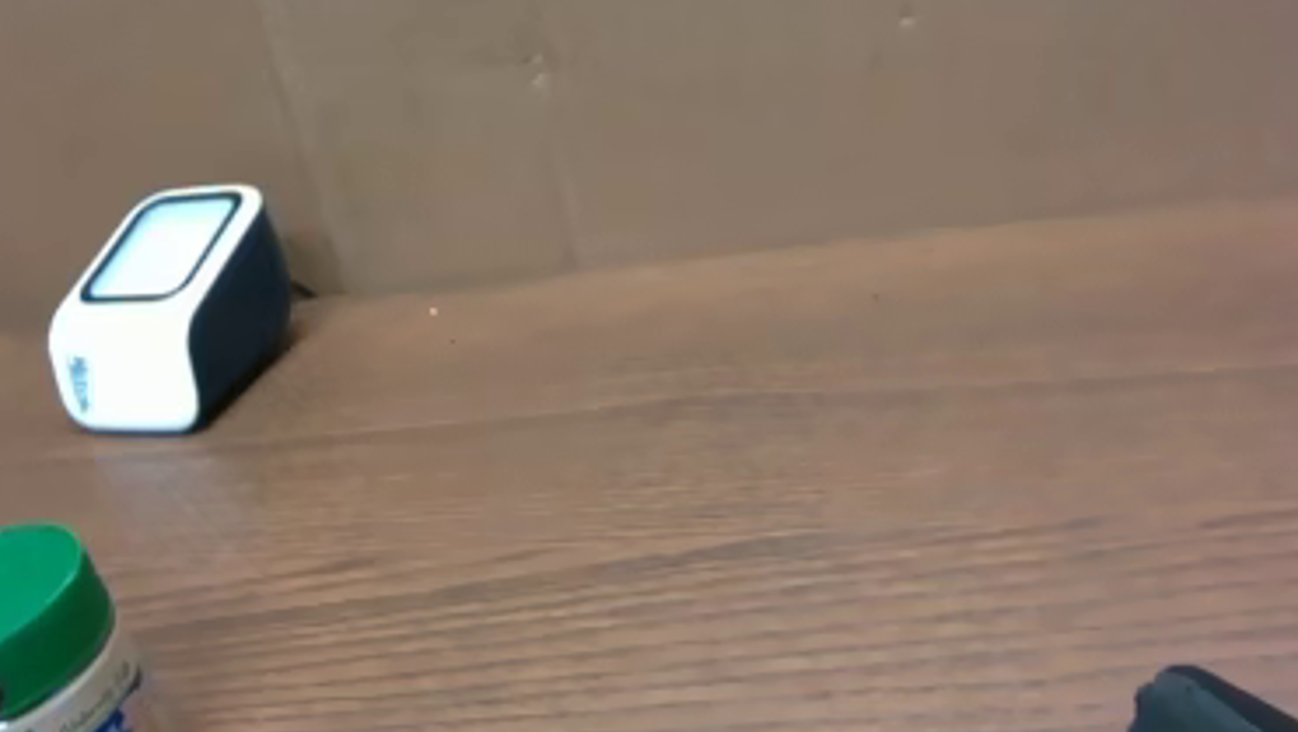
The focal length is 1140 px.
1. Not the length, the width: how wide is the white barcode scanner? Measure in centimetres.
My estimate is 11.6 centimeters.
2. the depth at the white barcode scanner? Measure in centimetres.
It's 55.2 centimeters away.
